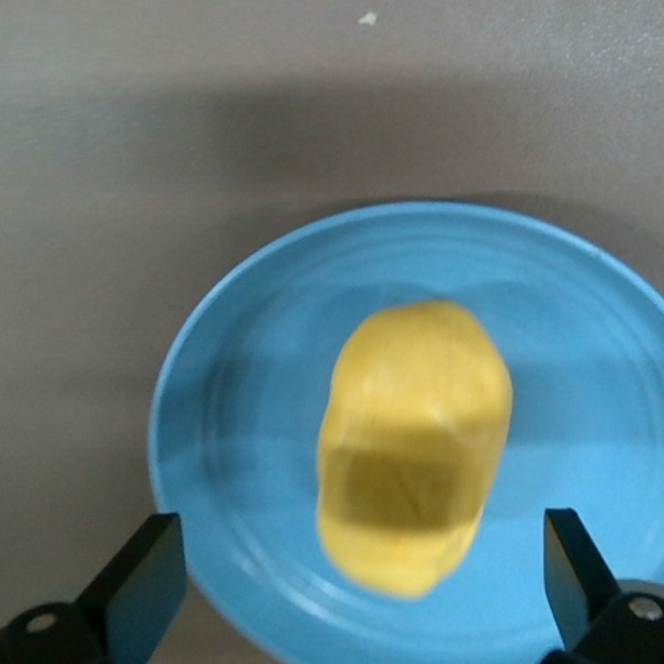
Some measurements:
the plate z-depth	8.3 inches
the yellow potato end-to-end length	3.6 inches
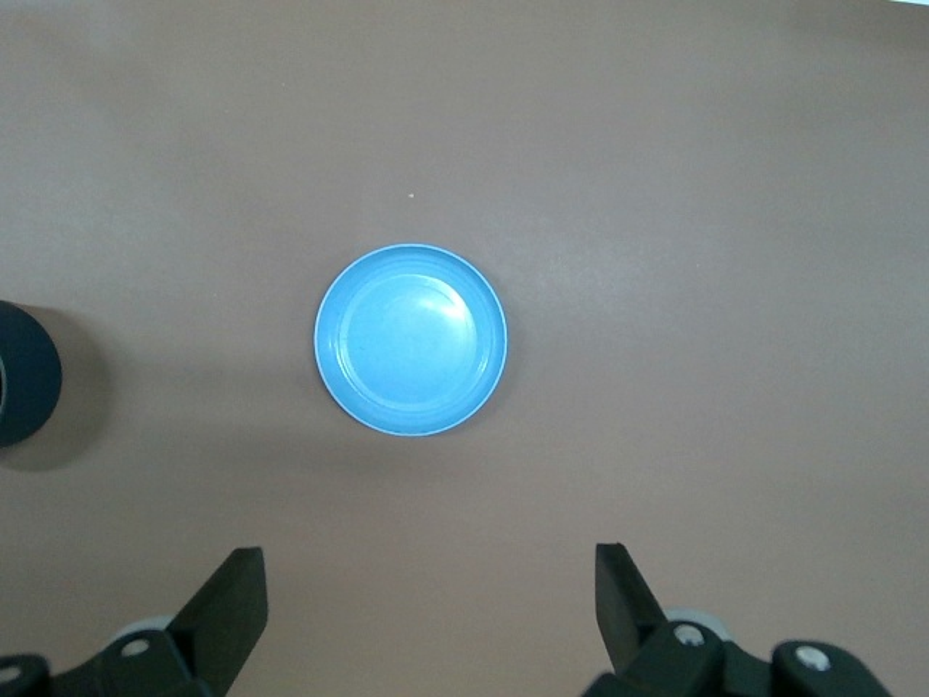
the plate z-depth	23.3 inches
